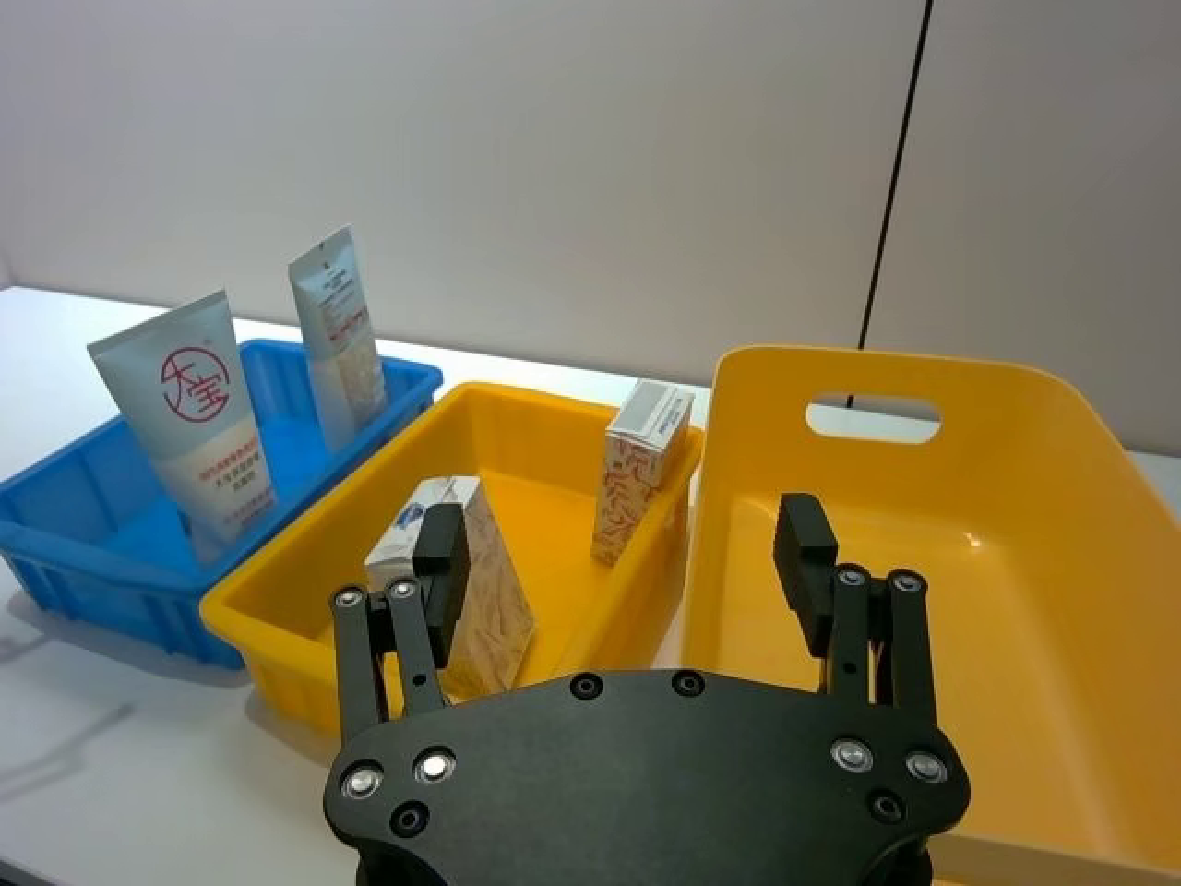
If you measured the white carton at column 646, row 434 with a tape, what would you get along its longest side? Answer in a sentence.
The physical length of the white carton at column 646, row 434 comes to roughly 9.9 centimeters.

What's the straight distance from the deep yellow bin at column 530, row 443 over to the white carton at column 646, row 434? Answer in a sentence.
The 3D distance between the deep yellow bin at column 530, row 443 and the white carton at column 646, row 434 comes to 13.8 centimeters.

The white carton at column 646, row 434 width? Answer in a sentence.
In reality, the white carton at column 646, row 434 is 3.3 centimeters wide.

closer one? the deep yellow bin at column 530, row 443 / the blue plastic bin at column 130, row 571
Answer in a sentence.
Comparing the deep yellow bin at column 530, row 443 with the blue plastic bin at column 130, row 571, the nearer to the camera is the blue plastic bin.

